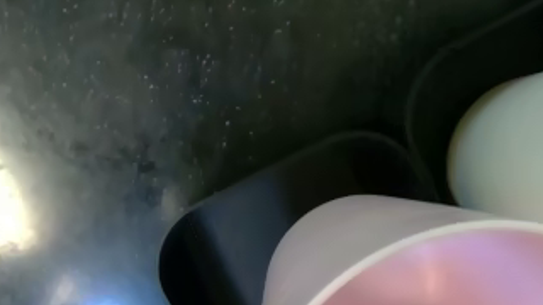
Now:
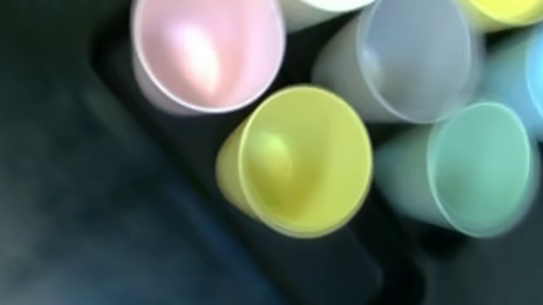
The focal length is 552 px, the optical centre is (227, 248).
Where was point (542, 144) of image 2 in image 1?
out of view
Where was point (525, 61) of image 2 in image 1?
out of view
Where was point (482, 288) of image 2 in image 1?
out of view
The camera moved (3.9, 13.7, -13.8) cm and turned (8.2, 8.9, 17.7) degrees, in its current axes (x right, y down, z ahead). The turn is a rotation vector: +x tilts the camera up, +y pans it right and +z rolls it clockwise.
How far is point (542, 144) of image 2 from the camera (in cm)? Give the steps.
In image 1: out of view, so can't triangulate
Estimated depth ≈ 44.1 cm
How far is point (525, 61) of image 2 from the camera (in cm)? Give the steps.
In image 1: out of view, so can't triangulate
Estimated depth ≈ 33.3 cm
